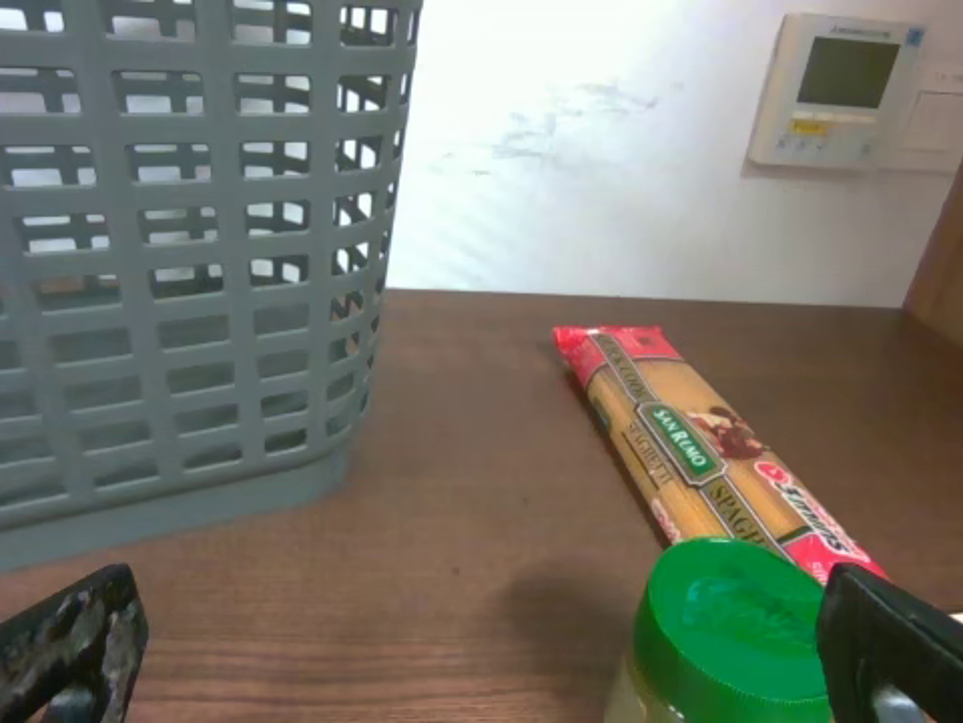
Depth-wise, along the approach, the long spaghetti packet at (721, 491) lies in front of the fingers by 21.7 centimeters.
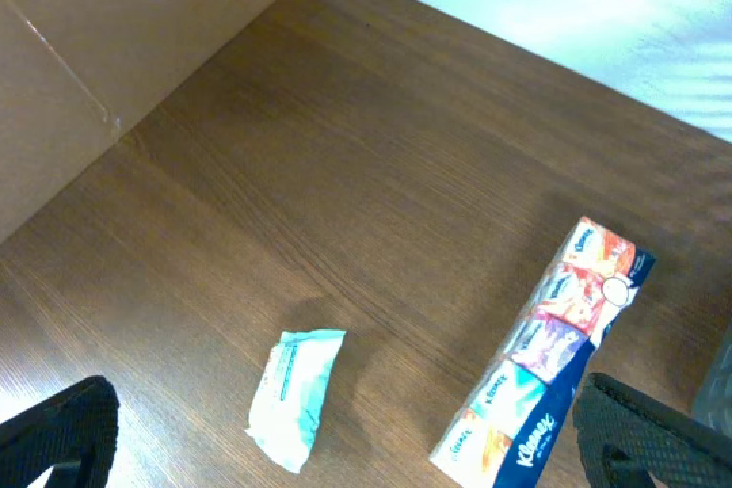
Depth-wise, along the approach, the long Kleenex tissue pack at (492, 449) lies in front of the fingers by 17.0 centimeters.
